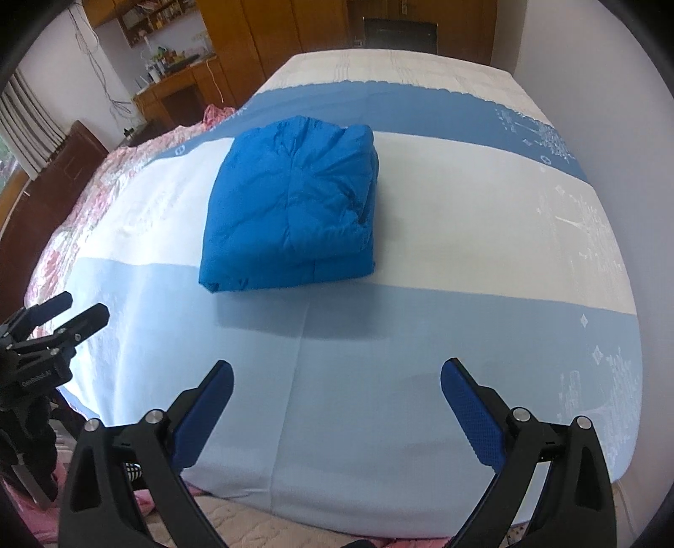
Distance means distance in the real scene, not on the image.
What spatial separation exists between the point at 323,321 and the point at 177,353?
233 mm

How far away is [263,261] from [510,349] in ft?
1.118

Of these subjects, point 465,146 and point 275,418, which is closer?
point 275,418

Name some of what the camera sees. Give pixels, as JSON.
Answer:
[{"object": "white wall", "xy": [611, 127]}]

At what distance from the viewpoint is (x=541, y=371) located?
26.4 centimetres

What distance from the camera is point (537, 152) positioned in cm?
44.3

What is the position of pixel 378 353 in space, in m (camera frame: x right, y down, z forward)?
(0.052, 0.084, 0.306)

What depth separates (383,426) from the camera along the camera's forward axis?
268 millimetres

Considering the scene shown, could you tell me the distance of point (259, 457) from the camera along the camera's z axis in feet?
0.861

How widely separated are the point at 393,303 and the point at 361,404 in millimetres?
133

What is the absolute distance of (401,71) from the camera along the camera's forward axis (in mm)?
648

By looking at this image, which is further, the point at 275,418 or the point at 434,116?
the point at 434,116

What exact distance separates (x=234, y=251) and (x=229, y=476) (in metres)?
0.297

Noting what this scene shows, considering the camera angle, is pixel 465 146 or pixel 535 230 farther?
pixel 465 146

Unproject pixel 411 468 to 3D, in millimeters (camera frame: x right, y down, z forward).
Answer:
(89, 220, 242)

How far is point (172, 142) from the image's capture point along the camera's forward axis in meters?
1.263

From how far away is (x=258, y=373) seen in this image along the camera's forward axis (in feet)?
1.016

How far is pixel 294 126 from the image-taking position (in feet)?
1.114
